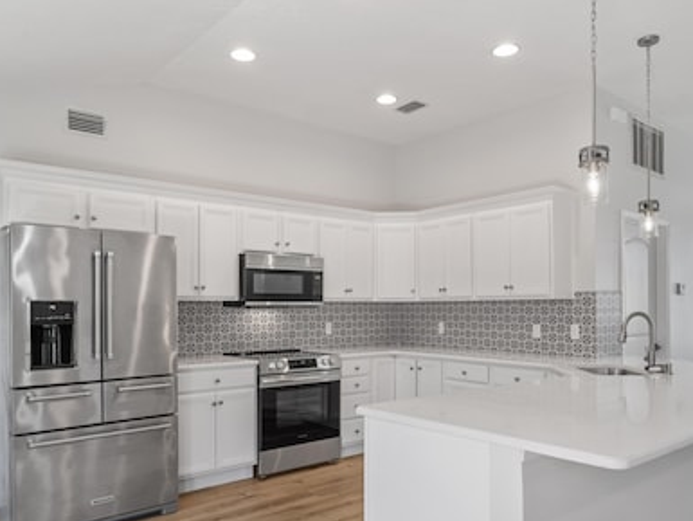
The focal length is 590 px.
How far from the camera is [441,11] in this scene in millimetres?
3665

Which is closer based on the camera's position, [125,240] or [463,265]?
[125,240]

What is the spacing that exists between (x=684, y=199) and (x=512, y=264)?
2.40 meters

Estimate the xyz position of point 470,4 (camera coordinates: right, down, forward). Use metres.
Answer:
(0.73, -1.48, 3.57)

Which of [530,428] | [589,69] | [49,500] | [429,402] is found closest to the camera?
[530,428]

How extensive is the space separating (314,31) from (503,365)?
284 cm

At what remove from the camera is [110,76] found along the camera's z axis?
15.0 feet

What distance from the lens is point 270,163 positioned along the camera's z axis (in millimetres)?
5693

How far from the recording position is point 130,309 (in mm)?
3847

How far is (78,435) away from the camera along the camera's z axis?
3.61m

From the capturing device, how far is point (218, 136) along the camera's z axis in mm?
5369

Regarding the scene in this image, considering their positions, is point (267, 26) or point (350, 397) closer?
point (267, 26)

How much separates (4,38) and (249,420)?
2.90 m

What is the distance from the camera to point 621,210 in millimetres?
5099

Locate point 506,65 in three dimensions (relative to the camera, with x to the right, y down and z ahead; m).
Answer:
(1.20, -1.44, 4.51)

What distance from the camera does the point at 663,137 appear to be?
5764 mm

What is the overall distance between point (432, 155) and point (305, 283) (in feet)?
6.80

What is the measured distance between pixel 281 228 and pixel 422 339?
2.02 meters

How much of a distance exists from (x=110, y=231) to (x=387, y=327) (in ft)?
11.0

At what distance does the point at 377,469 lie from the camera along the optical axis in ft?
7.56

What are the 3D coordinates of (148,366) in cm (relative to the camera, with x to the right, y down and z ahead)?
(-129, 70, 389)

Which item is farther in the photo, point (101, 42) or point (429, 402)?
point (101, 42)

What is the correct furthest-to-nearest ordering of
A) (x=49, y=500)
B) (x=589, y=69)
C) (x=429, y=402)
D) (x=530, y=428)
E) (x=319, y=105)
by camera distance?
1. (x=319, y=105)
2. (x=589, y=69)
3. (x=49, y=500)
4. (x=429, y=402)
5. (x=530, y=428)
